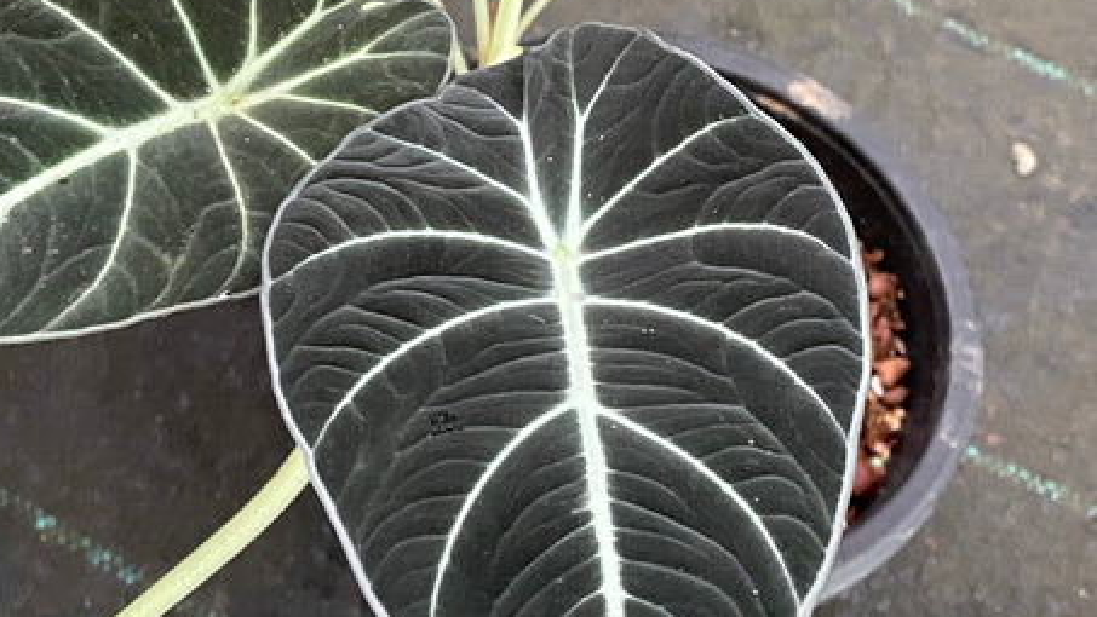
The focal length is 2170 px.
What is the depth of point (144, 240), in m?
0.413
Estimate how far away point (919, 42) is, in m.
0.694
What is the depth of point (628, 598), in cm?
37.0
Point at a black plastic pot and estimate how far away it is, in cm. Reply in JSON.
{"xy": [921, 281], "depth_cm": 54.2}
